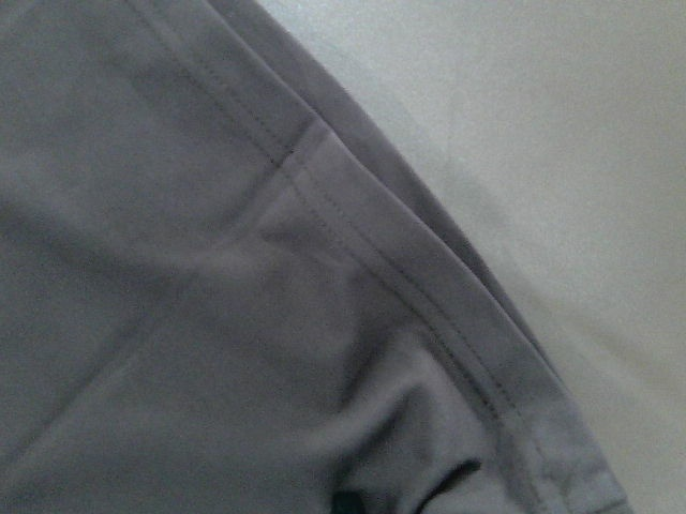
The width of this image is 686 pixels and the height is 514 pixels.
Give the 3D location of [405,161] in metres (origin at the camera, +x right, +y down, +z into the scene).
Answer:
(0.020, -0.031, 0.162)

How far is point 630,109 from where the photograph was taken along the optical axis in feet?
0.52

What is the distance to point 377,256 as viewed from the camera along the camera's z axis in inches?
6.26

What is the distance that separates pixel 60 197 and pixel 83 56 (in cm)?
5.2

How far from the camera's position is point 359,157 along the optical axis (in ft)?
0.54

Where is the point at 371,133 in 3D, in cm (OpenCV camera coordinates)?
(0.9, -4.0, 16.4)

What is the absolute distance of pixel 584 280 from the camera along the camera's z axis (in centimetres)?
15.4

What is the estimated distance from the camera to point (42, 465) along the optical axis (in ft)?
0.53

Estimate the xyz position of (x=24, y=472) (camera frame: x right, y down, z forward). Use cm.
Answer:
(-10.5, 7.2, 16.2)

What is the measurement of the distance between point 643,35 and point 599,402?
11.7cm

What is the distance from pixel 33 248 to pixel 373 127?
122 mm

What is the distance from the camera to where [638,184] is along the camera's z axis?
0.510 ft

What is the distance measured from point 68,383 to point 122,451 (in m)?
0.03

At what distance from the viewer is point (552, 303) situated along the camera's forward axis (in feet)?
0.51

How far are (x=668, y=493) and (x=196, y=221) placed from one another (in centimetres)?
16.9

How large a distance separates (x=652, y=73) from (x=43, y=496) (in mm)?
240

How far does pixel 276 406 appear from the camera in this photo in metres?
0.16

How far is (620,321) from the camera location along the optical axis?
15.3 centimetres
